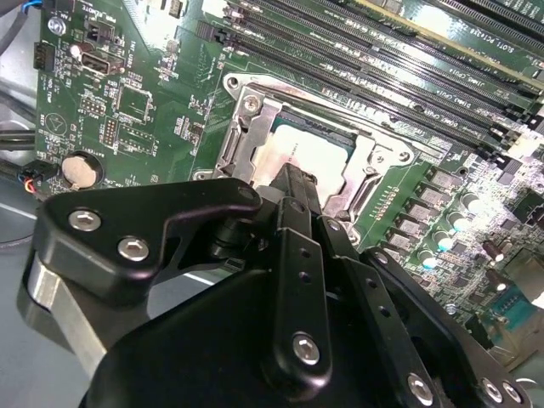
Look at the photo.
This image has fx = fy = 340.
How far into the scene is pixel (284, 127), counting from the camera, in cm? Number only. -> 17
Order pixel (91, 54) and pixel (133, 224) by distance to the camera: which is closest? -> pixel (133, 224)
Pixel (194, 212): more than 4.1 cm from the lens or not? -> yes
